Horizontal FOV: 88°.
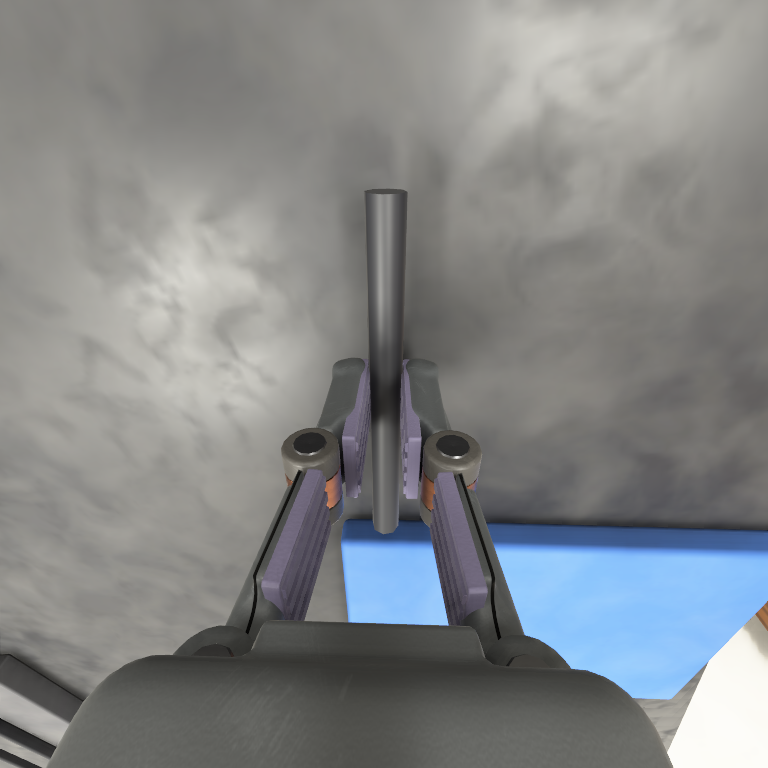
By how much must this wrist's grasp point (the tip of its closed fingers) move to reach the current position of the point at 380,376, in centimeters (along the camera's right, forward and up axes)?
(-0.1, -0.3, 1.1)

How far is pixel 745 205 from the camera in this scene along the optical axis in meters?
0.128

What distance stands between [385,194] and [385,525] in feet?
0.440

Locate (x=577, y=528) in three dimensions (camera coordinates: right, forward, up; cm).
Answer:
(10.4, 21.2, -7.8)

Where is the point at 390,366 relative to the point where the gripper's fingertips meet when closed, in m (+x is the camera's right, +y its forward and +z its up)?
(0.002, -0.005, 0.015)

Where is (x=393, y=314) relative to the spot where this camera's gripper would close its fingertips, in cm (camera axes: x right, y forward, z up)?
(0.3, -1.5, 3.0)

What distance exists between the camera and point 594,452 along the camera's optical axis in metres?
0.188

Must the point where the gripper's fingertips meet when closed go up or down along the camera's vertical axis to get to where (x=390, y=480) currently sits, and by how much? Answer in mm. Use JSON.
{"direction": "down", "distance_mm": 31}

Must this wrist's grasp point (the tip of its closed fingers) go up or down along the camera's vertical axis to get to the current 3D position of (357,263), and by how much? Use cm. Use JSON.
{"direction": "up", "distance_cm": 5.3}

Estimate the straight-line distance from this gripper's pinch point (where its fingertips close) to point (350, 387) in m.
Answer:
0.018

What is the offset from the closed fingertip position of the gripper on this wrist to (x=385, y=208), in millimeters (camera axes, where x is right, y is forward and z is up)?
(0, -32, 55)

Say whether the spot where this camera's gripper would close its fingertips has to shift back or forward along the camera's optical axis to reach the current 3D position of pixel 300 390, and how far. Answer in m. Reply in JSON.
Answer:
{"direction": "forward", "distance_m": 0.038}

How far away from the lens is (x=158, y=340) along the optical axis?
16.3cm

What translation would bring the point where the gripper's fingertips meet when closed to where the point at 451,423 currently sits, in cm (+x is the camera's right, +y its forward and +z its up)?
(3.1, 4.5, -0.9)

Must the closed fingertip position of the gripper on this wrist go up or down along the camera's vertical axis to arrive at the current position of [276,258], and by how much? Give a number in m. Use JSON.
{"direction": "up", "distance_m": 0.054}

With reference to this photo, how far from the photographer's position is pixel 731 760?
49.61 inches

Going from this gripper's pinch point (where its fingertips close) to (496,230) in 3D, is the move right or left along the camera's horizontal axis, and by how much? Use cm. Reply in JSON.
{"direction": "right", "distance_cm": 3.8}

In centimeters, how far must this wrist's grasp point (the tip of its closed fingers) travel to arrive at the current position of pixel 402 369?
1.5
